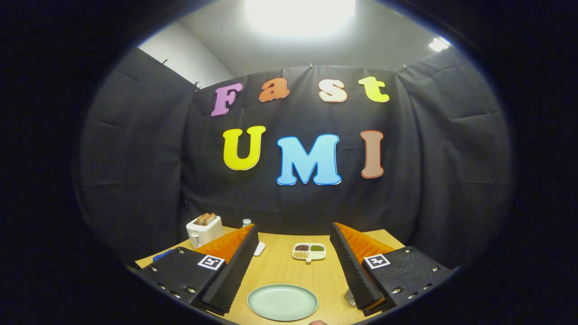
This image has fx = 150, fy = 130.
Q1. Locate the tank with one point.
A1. I can't tell, because I don't see any tank.

Q2. Depth estimate for the spot at pixel (349, 174), please. Give it in cm.
A2. 76.0 centimeters.

Q3. Locate a wooden table and estimate the distance from the camera (cm).
A3. (280, 266), 46.0 centimeters

Q4. How far into the scene is the spot at pixel (274, 236), counting from the camera in cm?
A4. It's about 75.9 centimeters away.

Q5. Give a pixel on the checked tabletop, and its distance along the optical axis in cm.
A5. The camera can't see the checked tabletop from here.

